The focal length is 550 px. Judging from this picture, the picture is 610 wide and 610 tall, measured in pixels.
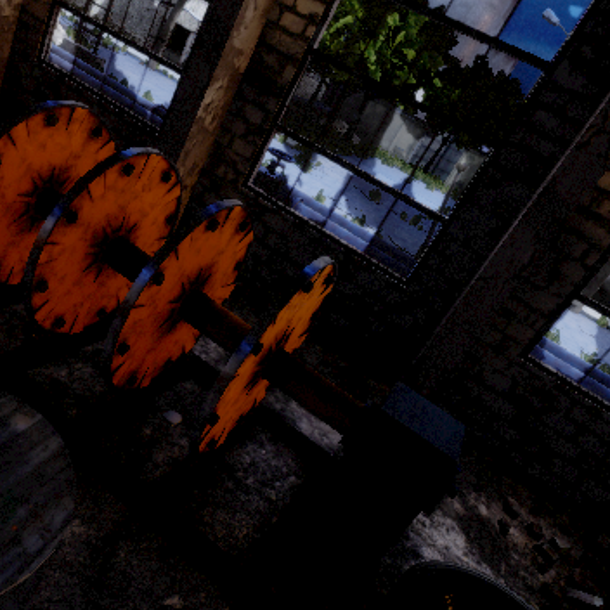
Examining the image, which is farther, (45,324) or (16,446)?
(45,324)

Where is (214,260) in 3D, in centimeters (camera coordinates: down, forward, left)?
(-39, 484, 83)

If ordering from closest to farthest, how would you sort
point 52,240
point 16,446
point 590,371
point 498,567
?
point 16,446
point 52,240
point 498,567
point 590,371

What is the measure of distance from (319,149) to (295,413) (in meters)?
3.74

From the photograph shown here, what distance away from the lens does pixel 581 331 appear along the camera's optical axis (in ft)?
70.9

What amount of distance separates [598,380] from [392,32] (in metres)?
26.1

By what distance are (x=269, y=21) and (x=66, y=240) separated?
506 centimetres

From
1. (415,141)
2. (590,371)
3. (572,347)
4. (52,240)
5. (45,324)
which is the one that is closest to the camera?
(52,240)

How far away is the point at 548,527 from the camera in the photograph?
725cm

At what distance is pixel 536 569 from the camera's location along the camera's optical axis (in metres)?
6.36

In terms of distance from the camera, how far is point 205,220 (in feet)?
13.7

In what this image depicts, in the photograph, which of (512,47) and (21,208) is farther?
(512,47)

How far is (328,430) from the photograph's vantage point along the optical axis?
653 cm

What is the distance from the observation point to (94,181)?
13.5 feet

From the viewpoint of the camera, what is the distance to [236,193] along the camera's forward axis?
8.44 m

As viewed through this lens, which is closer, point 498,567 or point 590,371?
point 498,567

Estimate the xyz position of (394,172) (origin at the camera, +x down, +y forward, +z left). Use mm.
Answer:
(-9184, 39978, -5831)

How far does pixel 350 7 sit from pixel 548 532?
91.8ft

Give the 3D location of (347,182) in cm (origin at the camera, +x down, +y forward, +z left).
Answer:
(-559, 2608, -173)

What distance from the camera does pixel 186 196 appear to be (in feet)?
28.2

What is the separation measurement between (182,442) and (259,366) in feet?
4.49

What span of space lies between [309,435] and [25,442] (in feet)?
11.7

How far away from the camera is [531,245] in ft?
21.6
